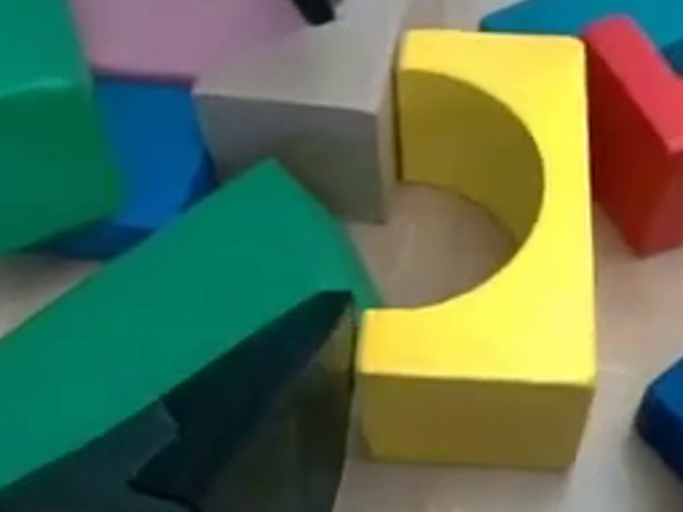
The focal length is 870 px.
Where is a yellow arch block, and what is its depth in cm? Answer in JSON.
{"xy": [475, 360], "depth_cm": 10.5}
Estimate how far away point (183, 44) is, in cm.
15.9
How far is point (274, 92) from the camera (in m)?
0.13
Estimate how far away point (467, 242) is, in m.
0.15
